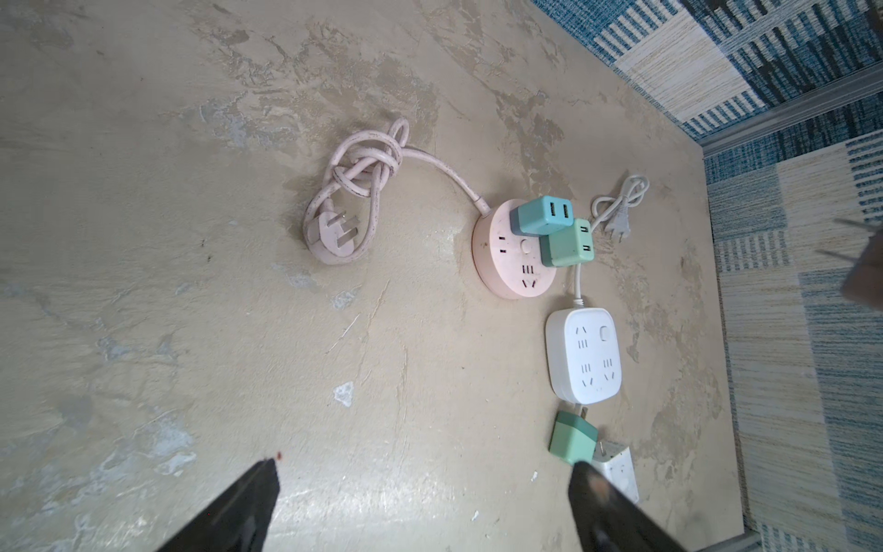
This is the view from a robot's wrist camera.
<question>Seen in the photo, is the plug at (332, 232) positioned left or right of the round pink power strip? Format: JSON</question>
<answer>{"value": "left"}</answer>
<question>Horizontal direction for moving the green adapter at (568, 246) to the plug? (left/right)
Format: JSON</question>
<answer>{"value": "left"}</answer>
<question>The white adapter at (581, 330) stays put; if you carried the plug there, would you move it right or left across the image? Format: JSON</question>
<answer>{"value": "right"}</answer>
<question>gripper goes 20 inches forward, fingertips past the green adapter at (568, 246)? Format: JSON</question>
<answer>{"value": true}</answer>
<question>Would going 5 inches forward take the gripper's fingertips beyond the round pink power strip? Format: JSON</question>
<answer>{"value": false}</answer>
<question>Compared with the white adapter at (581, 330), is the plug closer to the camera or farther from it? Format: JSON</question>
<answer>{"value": "closer"}</answer>
